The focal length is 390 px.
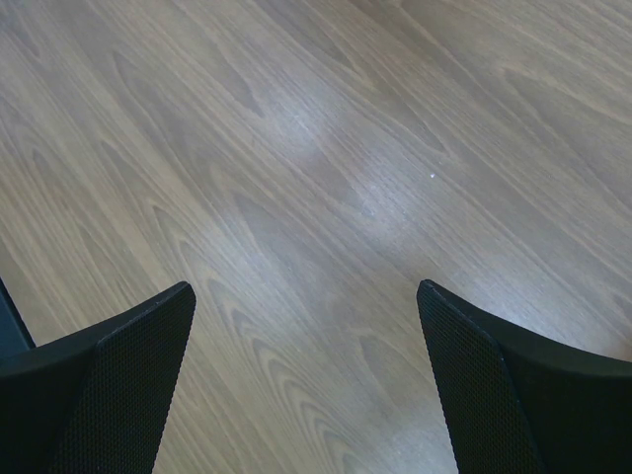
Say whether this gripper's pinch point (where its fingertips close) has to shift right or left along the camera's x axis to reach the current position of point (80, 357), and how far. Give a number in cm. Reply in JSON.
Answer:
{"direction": "left", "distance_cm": 4.4}

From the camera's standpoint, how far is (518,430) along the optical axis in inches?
2.95

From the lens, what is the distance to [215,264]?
33.0cm

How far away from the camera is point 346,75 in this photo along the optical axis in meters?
0.319

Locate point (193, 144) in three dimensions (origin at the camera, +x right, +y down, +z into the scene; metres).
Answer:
(-0.115, -0.086, 0.353)

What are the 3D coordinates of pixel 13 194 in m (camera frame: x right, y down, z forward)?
(-0.328, -0.048, 0.412)

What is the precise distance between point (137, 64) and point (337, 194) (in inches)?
9.93

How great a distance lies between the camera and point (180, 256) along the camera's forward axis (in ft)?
1.120

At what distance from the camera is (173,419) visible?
1.060ft

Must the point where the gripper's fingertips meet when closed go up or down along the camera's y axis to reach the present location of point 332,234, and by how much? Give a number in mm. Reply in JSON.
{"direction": "up", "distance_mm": 23}

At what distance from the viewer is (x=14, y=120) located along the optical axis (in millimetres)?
426

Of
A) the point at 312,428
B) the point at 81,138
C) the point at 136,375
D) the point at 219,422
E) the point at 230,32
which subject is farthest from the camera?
the point at 81,138

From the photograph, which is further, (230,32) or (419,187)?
(230,32)

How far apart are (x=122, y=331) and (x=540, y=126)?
0.289 metres

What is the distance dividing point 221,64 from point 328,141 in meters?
0.133

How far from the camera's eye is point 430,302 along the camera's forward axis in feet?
0.442

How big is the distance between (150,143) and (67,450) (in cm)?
33.8

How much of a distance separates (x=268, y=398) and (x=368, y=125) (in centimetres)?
22.9

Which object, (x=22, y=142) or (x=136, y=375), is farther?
(x=22, y=142)

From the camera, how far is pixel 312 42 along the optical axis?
0.331 metres

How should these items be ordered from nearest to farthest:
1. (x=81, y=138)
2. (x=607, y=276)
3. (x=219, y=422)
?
1. (x=607, y=276)
2. (x=219, y=422)
3. (x=81, y=138)

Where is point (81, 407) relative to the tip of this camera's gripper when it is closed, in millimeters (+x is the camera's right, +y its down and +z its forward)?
(-44, 16, -69)

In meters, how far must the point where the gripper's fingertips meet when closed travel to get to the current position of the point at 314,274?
0.156

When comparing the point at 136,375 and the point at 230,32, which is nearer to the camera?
the point at 136,375

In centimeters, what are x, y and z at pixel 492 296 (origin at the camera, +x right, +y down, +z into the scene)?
(12.0, 4.0, 26.6)

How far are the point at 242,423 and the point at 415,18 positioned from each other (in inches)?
13.83

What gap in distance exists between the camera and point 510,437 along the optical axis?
78 mm
